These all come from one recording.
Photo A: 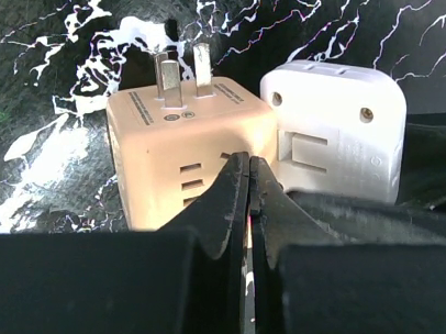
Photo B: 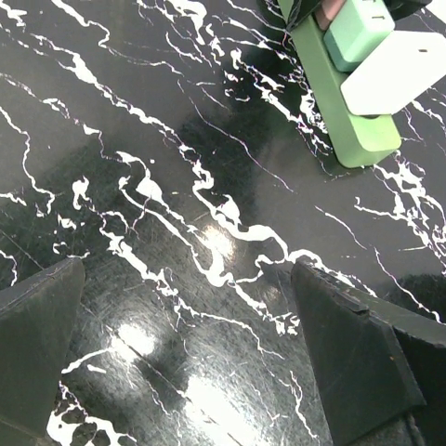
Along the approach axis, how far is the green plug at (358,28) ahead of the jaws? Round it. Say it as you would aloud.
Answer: twenty-one centimetres
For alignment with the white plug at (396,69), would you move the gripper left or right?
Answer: right
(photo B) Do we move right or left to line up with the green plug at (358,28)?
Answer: right
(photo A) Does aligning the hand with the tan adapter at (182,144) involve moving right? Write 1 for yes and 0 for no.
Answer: 0
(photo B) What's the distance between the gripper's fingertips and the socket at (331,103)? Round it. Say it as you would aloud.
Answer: twenty-three centimetres
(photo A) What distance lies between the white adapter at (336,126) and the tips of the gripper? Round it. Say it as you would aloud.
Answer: four centimetres
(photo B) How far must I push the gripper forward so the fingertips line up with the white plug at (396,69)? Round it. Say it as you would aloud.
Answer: sixteen centimetres
